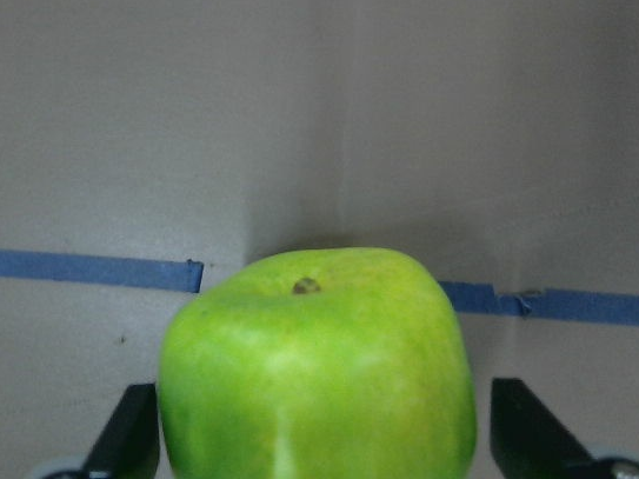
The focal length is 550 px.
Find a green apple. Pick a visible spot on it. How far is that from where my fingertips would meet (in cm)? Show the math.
Where the fingertips would meet: at (320, 393), depth ≈ 16.0 cm
Green apple: at (318, 366), depth ≈ 12.2 cm
Ahead = object depth - fingertip depth = 12.2 - 16.0 = -3.8 cm
Right of the fingertips ≈ -0.3 cm
Down from the fingertips ≈ -2.0 cm
Straight-line distance = √(ahead² + right² + down²) = √((-3.8)² + (-0.3)² + (-2.0)²) = 4.3 cm
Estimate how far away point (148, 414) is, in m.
0.14
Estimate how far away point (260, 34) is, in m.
0.18
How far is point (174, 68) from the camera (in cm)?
18.3
